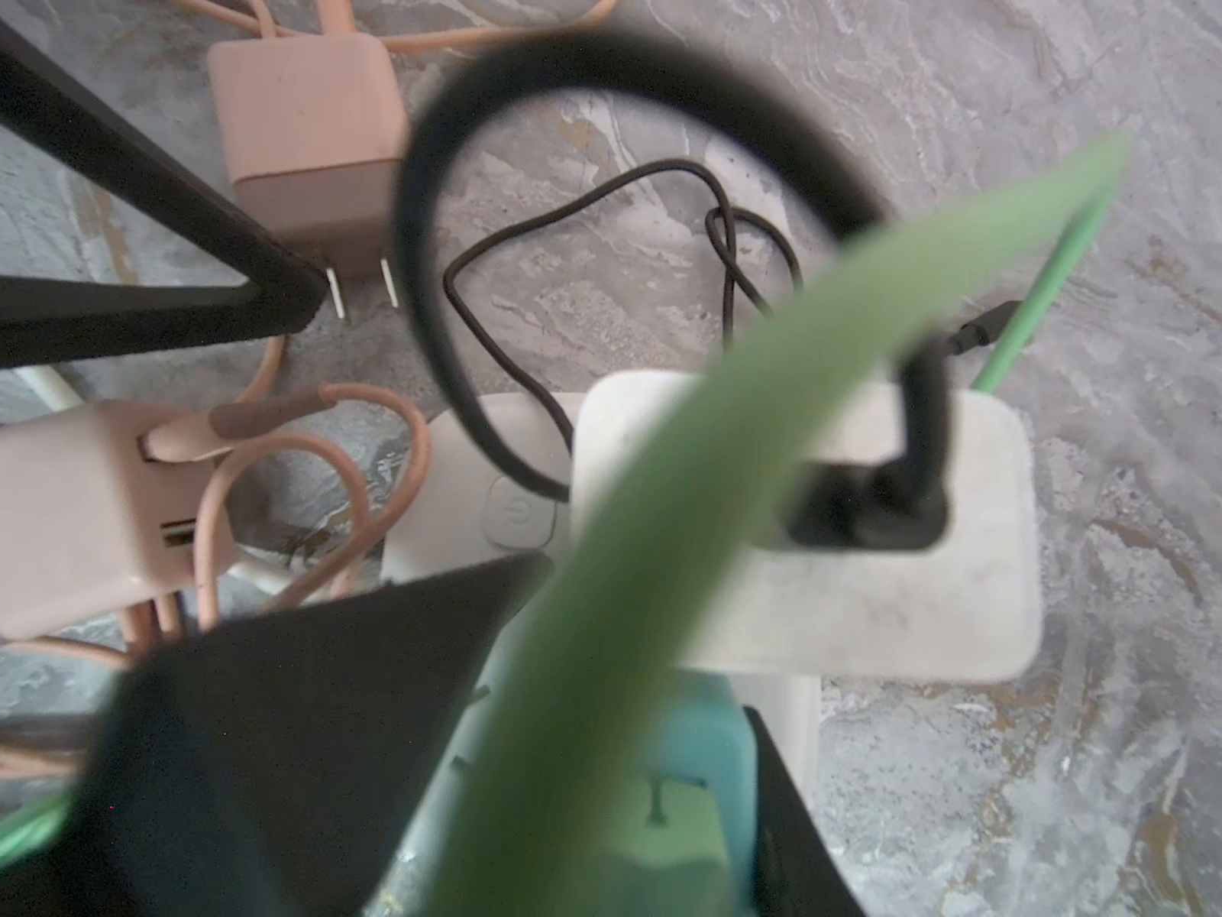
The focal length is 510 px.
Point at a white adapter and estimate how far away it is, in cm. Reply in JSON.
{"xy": [63, 517], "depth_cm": 10.6}
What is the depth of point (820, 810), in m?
0.142
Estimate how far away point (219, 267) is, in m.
0.145
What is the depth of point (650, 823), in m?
0.065
